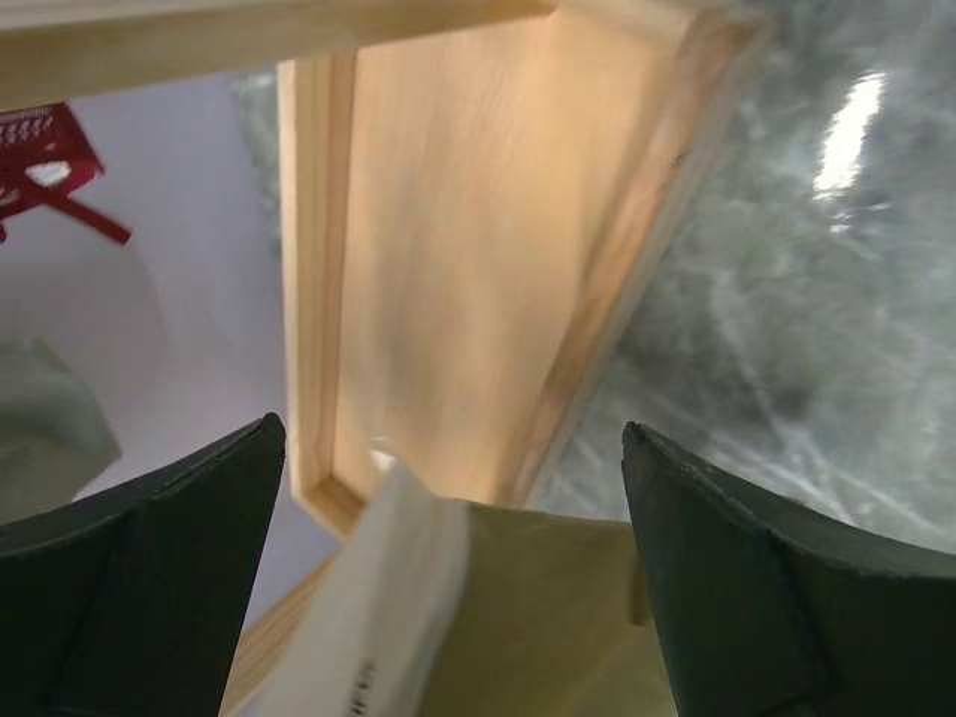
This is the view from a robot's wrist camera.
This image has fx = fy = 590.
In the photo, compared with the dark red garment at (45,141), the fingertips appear lower.
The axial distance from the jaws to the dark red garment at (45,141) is 16.9 cm.
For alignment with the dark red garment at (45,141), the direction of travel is left.
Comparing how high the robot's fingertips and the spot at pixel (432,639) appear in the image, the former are higher.
